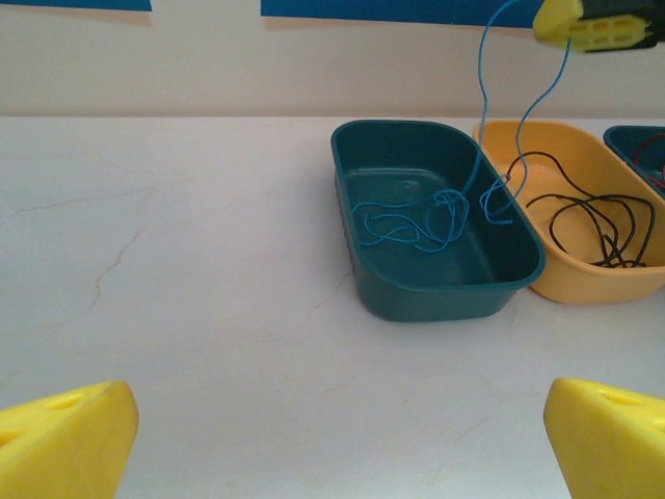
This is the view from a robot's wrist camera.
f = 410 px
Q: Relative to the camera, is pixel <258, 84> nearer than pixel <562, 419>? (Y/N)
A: N
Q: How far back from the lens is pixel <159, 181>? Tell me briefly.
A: Somewhere near 0.454 m.
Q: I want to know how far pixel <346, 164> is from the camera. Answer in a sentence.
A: It's about 0.476 m away.
